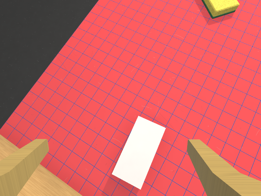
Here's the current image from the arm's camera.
The z-distance from the camera to the block at x=139, y=152 is 30.4 centimeters.
The distance from the camera to the point at x=152, y=117 is 35.4 centimeters.
The block at x=139, y=152 and the point at x=78, y=24 sit about 150.3 centimeters from each other.
A string stretched from the point at x=128, y=181 to the point at x=183, y=126 would measure 14.9 centimeters.
The point at x=49, y=29 and the point at x=148, y=71 sit about 148.4 centimeters from each other.
From the lens, the point at x=183, y=126 is about 34.3 centimeters away.
